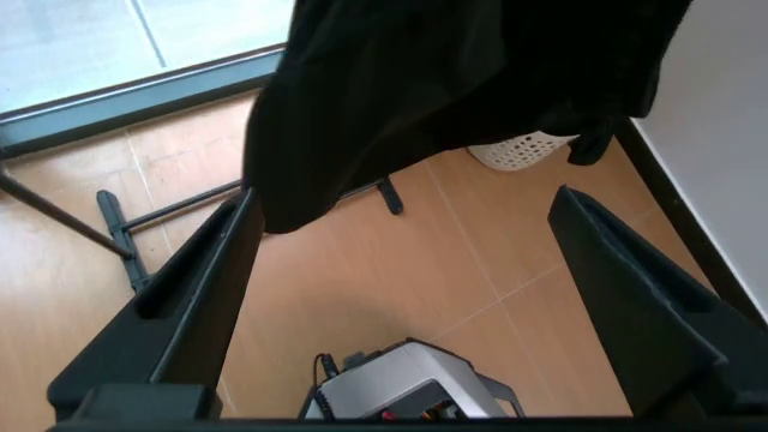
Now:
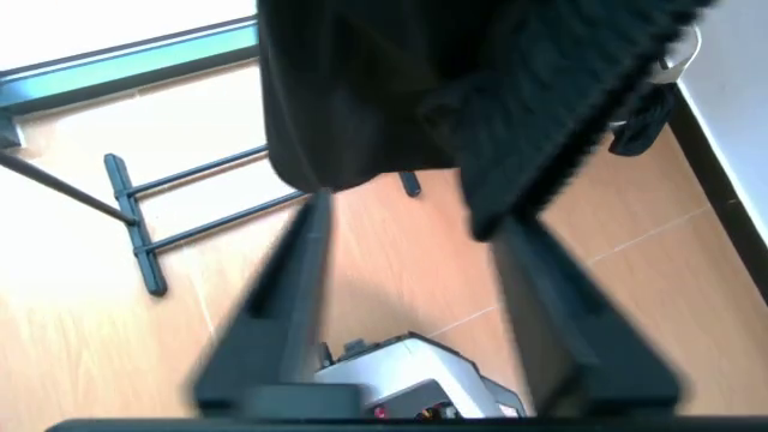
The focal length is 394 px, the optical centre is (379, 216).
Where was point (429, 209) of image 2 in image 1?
[412, 224]
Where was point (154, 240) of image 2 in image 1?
[150, 272]
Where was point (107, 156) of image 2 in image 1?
[99, 193]
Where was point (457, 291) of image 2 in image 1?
[445, 299]
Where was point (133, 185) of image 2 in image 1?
[127, 220]
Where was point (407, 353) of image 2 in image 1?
[407, 357]
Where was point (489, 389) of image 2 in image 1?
[485, 385]
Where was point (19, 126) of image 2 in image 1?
[7, 170]
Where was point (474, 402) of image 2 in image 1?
[473, 399]
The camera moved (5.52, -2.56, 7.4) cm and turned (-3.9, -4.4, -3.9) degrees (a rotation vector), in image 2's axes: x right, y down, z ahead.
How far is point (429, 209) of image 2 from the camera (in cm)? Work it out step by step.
In image 1: (412, 224)
Lens distortion: small
Without the rotation = (412, 224) rotated by (3.9, 4.4, 3.9) degrees = (443, 200)
Shift in x = 443 - 429 = 14 px
Pixels from centre = 443 - 379 = 64 px
Depth = (focal length * move right - pixels from centre * move ahead) / shift = (394 * 5.52 - 64 * 7.4) / 14 = (2174.88 - 473.6) / 14 = 1701.28 / 14 = 121.5 cm
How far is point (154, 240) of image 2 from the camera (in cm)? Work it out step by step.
In image 1: (150, 272)
Lens distortion: small
Without the rotation = (150, 272) rotated by (3.9, 4.4, 3.9) degrees = (188, 229)
Shift in x = 188 - 154 = 34 px
Pixels from centre = 188 - 379 = -191 px
Depth = (focal length * move right - pixels from centre * move ahead) / shift = (394 * 5.52 - (-191) * 7.4) / 34 = (2174.88 - (-1413.4)) / 34 = 3588.28 / 34 = 105.5 cm
